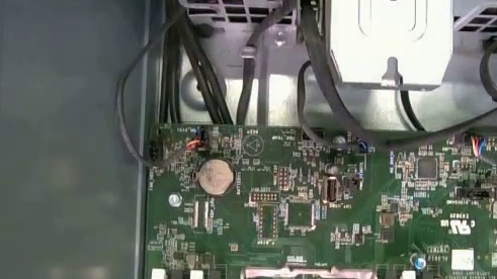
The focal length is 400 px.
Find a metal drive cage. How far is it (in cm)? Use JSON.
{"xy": [391, 2], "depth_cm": 15.6}
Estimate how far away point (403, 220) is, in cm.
23.6
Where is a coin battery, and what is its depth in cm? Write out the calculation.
Location: (215, 176)
Edge pixels: (203, 189), (229, 163)
Apparent size = √((229 − 203)² + (189 − 163)²) = 37 px
Physical size ≈ 2.1 cm
Distance from the camera = focal length × physical size / apparent size = 400 × 2.1 / 37 = 22.7 cm
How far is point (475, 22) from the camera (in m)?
0.230
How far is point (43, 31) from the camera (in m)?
0.128
